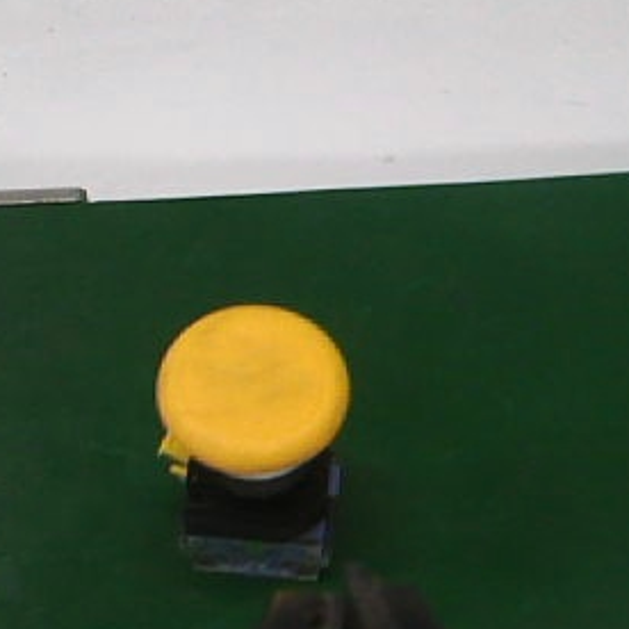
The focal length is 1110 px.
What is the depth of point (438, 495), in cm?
29.4
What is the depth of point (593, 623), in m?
0.279
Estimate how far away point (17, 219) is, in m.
0.328
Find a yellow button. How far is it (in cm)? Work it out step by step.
Pixel: (251, 379)
Endpoints: (158, 391), (349, 391)
Apparent size = 349 - 158 = 191 px
Physical size ≈ 3.9 cm
Distance = focal length · physical size / apparent size = 1110 · 3.9 / 191 = 22.7 cm
